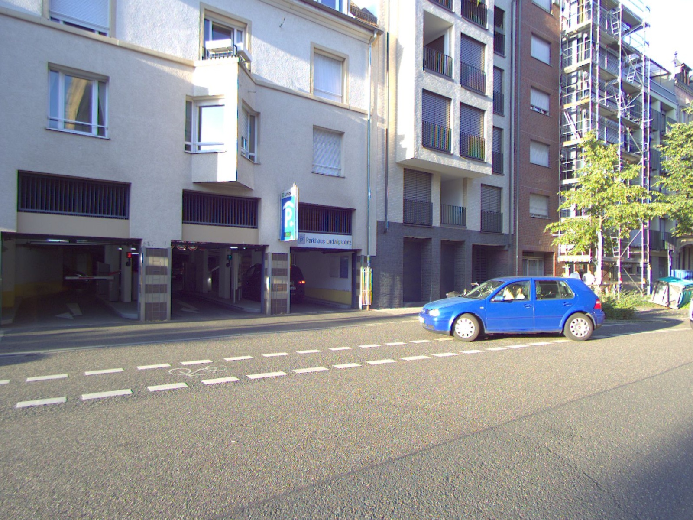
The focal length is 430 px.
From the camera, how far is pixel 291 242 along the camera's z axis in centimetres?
1473

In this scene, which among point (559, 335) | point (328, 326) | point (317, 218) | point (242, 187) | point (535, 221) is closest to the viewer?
point (559, 335)

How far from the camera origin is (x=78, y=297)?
17.1 metres

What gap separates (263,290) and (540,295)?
8.30 meters

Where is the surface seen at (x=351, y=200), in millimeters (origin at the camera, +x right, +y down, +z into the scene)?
(199, -2173, 16348)

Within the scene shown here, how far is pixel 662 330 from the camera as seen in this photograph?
11.2 metres

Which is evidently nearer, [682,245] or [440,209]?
[440,209]

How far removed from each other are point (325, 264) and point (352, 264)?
92.5 inches

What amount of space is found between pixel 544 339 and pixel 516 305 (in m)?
0.89

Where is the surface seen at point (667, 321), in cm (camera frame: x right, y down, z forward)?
(960, 178, 1336)

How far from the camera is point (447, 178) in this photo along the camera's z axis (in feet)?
69.6

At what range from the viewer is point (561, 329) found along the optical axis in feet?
36.8

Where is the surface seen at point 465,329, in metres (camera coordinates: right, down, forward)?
(2.65, 1.51, 9.71)

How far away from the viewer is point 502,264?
2255 cm

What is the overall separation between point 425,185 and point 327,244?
583 cm

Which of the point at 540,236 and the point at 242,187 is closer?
the point at 242,187

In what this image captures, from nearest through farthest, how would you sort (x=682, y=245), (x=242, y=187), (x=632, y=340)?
(x=632, y=340) < (x=242, y=187) < (x=682, y=245)

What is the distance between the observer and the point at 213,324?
1139cm

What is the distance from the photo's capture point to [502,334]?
10.4m

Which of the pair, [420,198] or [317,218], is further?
[420,198]

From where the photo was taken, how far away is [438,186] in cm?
2160

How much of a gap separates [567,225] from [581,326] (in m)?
8.12

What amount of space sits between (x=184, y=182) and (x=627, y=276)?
30.7 m
